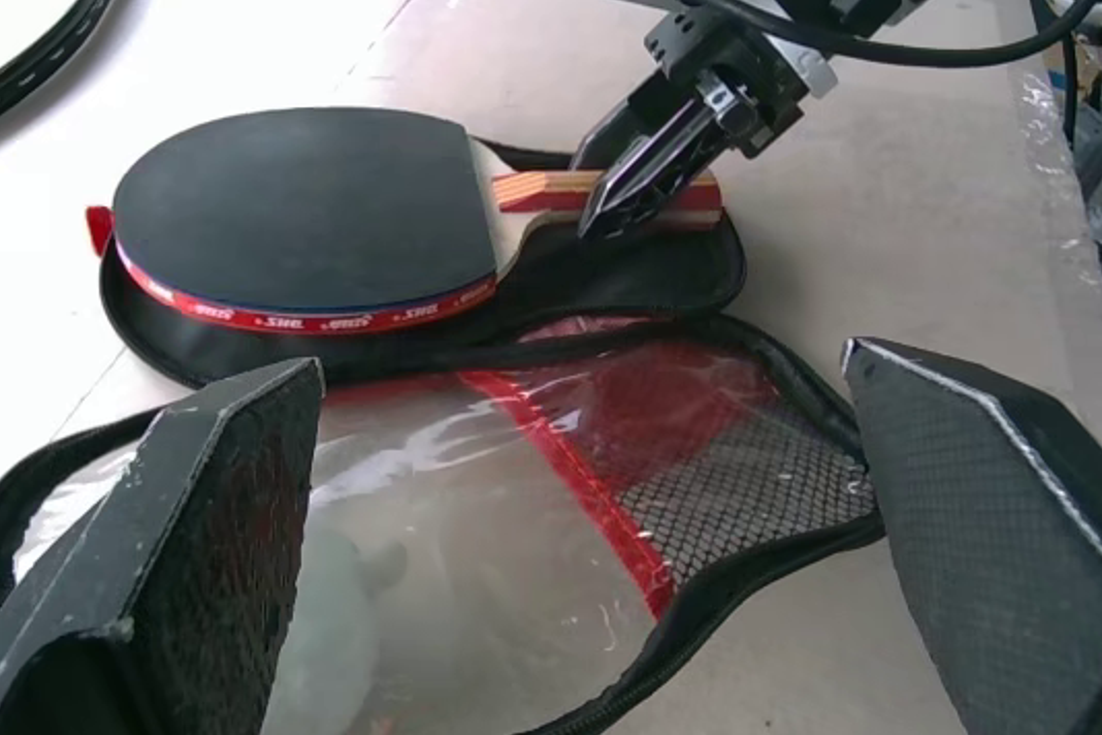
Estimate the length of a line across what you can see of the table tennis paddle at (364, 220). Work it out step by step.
True span ≈ 17.7 cm
Opposite edges: (112, 220), (572, 220)
Span in the image = 572 - 112 = 460 px
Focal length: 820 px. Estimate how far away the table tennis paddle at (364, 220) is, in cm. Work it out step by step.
Depth = focal length · true span / span in the image = 820 · 17.7 / 460 = 31.6 cm
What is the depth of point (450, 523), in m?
0.27
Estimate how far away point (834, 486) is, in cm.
26.1
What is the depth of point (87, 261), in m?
0.34
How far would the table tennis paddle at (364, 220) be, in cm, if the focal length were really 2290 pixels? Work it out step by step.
Depth = focal length · true span / span in the image = 2290 · 17.7 / 460 = 88.1 cm
